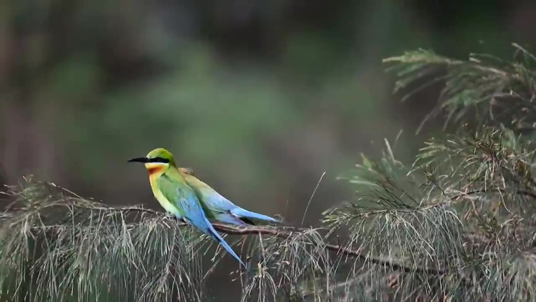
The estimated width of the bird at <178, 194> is 49 mm.
